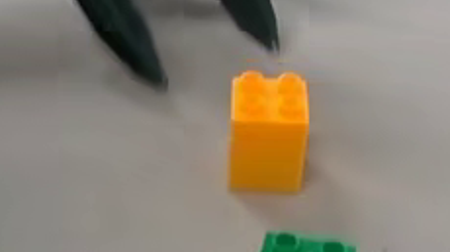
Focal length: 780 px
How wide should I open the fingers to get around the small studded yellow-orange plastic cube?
Close to 3.0 cm.
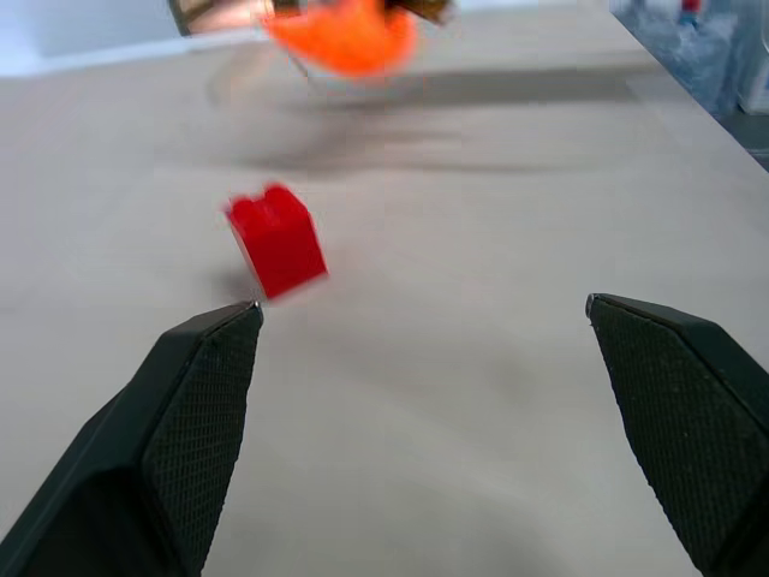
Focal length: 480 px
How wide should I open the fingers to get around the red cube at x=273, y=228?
Close to 3.2 cm.
